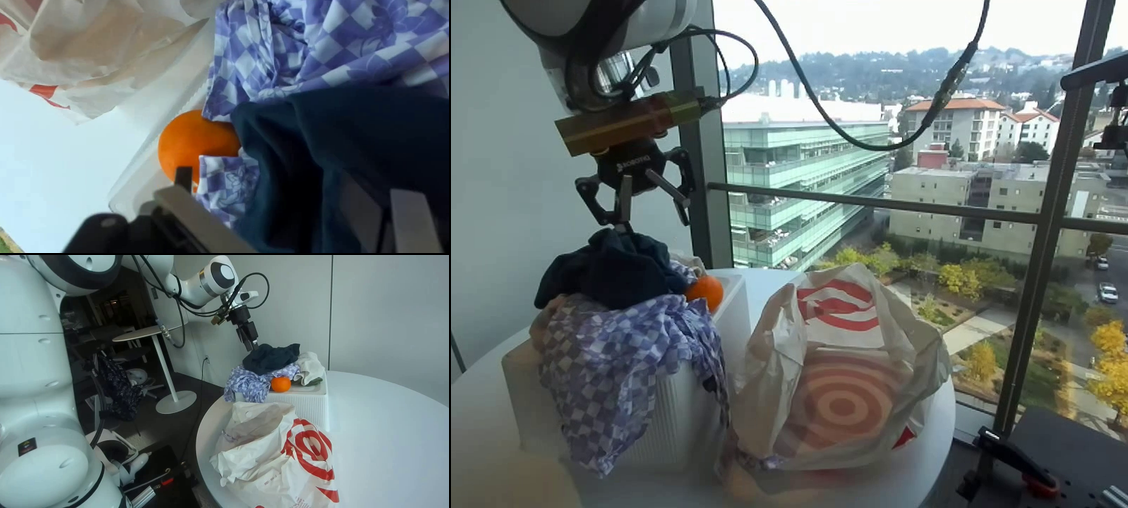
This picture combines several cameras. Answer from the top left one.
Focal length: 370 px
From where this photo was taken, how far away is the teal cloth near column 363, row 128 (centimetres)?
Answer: 19.6
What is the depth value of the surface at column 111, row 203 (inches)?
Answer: 16.3
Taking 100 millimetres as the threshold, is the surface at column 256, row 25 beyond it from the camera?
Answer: yes
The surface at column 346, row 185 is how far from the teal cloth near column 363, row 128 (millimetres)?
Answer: 45
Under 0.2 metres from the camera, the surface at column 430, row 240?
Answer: yes
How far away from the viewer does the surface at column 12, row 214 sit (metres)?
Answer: 0.689
